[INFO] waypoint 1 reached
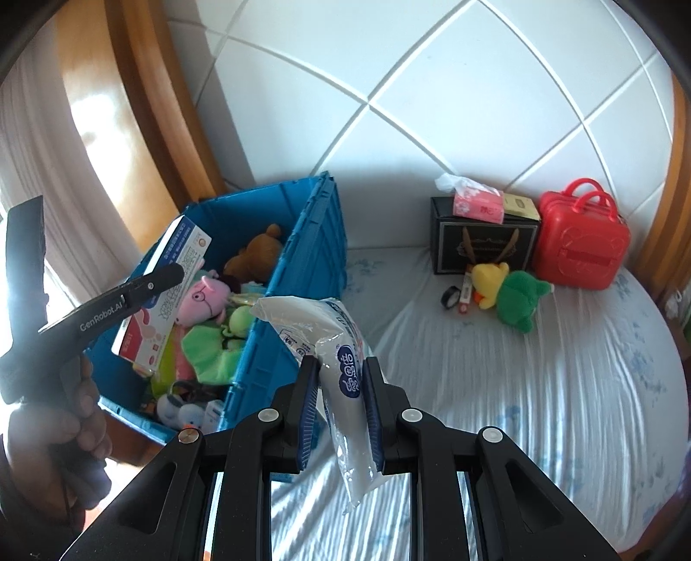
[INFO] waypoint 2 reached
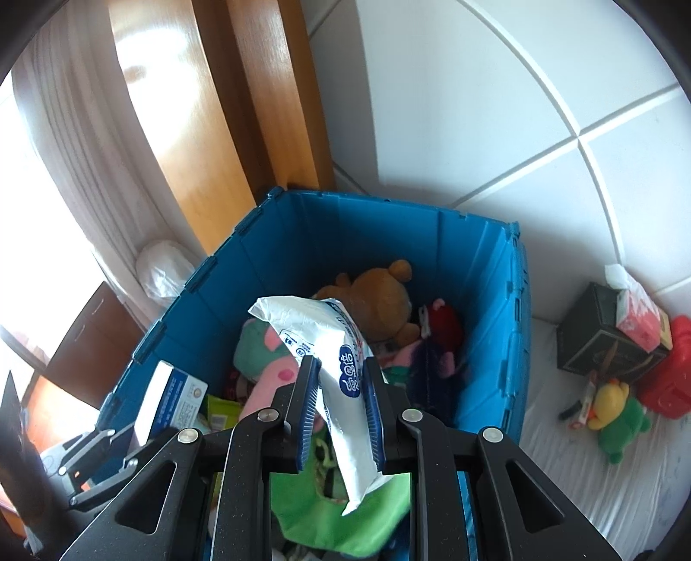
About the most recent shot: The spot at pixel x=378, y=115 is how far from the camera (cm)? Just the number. 37.9
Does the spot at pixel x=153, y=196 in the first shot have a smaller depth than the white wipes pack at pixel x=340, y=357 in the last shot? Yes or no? No
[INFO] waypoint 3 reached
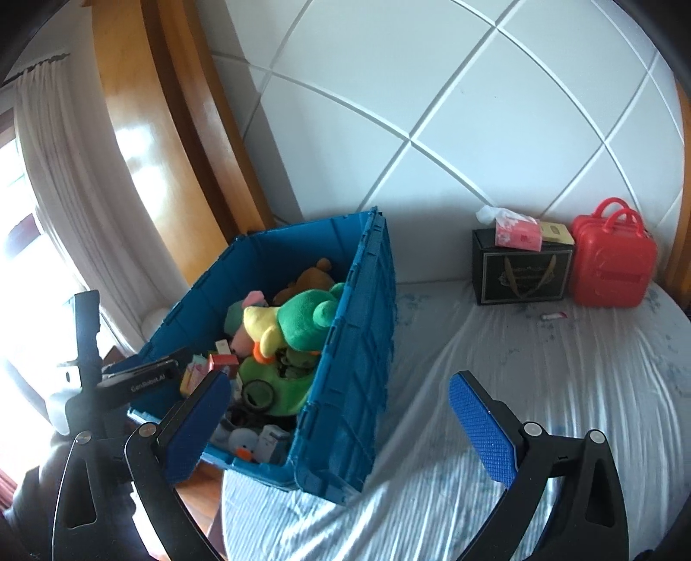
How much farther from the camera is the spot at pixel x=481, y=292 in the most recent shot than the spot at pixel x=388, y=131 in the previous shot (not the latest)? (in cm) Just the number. 24.0
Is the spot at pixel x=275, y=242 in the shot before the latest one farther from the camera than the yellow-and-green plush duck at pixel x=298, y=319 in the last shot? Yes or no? Yes
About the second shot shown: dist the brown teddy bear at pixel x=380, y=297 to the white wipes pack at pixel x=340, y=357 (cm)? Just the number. 31.7
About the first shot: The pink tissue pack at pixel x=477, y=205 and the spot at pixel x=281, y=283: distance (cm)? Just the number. 44.5
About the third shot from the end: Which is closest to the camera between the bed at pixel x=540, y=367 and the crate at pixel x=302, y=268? crate
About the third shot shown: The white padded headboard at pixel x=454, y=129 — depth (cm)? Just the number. 51.5
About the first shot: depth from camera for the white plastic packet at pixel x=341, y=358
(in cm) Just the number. 11.5
